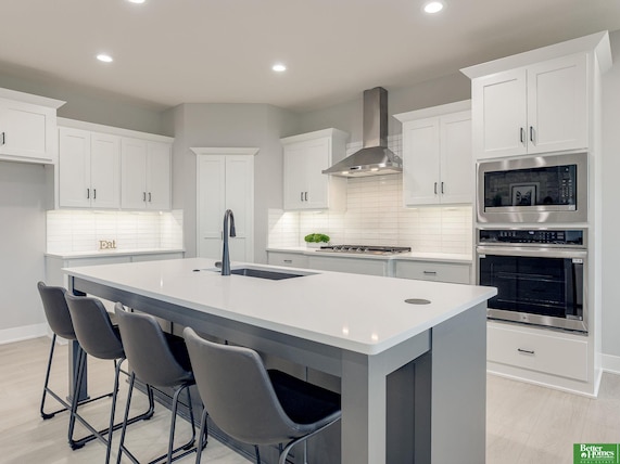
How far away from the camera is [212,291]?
6.22 ft

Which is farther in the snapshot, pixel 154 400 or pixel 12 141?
pixel 12 141

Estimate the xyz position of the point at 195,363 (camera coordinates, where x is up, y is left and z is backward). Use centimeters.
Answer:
(-44, 38, -133)

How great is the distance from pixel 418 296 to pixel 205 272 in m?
1.39

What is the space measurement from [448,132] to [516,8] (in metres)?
1.18

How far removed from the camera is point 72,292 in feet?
9.12

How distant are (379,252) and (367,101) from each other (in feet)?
5.86

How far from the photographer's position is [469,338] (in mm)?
1746

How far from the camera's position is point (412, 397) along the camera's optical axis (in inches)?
60.7

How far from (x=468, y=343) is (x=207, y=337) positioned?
1.39m

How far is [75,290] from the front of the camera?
2.78 metres

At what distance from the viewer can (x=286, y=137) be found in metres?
5.38

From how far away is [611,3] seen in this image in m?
2.87

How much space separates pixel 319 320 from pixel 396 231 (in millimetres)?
3484

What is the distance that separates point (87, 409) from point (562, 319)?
337cm

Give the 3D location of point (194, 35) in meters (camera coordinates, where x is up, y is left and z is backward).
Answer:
(1.64, 0.96, -3.35)

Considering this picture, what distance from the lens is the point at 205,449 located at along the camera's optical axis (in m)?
2.17

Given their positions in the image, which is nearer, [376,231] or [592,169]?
[592,169]

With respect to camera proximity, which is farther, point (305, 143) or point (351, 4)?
point (305, 143)

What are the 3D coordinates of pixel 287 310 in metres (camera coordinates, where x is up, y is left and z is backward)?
(-0.29, 0.08, -1.49)

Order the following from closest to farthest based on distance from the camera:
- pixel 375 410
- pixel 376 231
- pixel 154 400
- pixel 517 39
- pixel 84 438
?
pixel 375 410 < pixel 84 438 < pixel 154 400 < pixel 517 39 < pixel 376 231

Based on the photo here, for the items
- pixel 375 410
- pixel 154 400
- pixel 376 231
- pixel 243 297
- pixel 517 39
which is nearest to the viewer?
pixel 375 410

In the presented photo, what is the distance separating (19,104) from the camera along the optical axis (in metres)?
3.89
